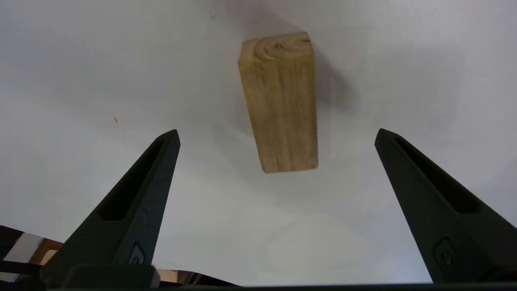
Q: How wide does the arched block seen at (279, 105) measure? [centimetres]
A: 3 centimetres
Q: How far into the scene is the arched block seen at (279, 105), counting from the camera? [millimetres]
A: 109 millimetres
